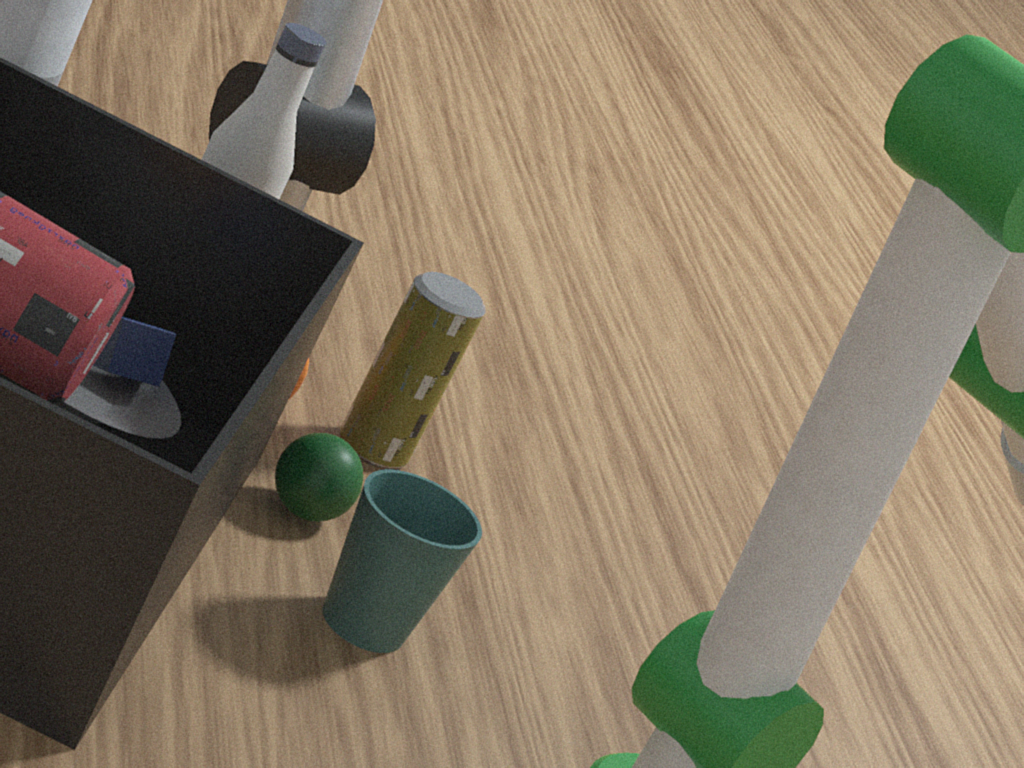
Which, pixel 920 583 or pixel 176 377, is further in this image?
pixel 920 583

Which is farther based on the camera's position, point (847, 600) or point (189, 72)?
point (189, 72)

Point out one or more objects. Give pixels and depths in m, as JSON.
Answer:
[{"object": "cube", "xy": [137, 352], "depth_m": 1.370}, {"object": "cup", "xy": [395, 560], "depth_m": 1.362}]

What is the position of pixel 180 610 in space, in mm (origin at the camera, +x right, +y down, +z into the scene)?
(-191, 131, 1346)

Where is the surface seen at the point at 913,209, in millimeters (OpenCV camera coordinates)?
(193, -84, 1124)

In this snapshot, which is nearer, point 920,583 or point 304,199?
point 304,199

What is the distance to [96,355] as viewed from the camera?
1.266 m

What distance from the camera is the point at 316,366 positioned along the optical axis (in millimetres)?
1697

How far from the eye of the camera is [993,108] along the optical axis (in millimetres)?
1080

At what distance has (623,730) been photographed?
145.4 centimetres

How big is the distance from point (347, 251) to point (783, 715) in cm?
40.9

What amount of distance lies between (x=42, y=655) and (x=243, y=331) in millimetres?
376

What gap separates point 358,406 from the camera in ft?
5.236

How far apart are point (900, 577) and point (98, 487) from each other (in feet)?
2.880

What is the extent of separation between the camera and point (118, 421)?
133.2cm

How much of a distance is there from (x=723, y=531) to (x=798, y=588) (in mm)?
545

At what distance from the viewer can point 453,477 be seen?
164.4cm

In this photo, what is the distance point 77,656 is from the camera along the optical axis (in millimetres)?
1172
